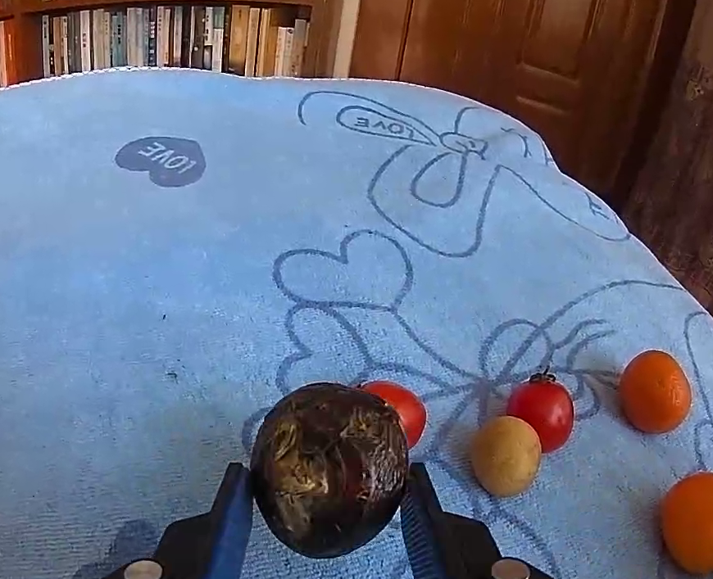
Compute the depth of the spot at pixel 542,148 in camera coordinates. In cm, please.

48.1 centimeters

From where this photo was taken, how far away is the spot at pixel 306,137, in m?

0.387 meters

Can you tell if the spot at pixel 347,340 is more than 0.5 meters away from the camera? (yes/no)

No

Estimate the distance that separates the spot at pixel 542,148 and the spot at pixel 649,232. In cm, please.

74.3 centimeters

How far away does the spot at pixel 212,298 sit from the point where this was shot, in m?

0.219 meters

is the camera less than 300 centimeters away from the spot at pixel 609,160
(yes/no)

Yes

